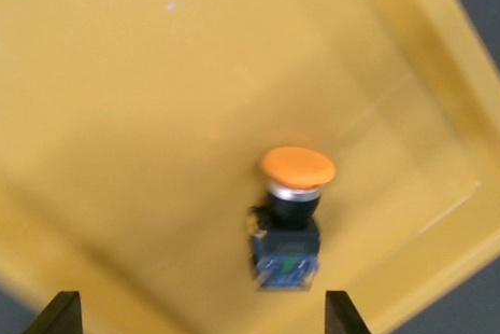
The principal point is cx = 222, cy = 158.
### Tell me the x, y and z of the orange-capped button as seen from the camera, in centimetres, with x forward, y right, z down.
22.0, 3.8, 0.5

